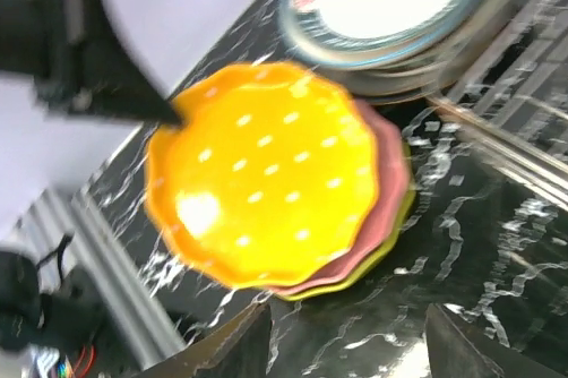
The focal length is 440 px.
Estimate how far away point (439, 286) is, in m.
0.361
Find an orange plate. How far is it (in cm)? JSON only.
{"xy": [263, 189], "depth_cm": 38.6}
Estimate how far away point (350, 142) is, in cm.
38.2
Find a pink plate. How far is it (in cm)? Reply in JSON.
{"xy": [394, 177], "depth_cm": 38.0}
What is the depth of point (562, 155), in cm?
36.0
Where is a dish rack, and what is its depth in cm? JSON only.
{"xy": [562, 123], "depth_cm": 37.1}
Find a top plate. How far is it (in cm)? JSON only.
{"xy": [343, 24], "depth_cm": 41.6}
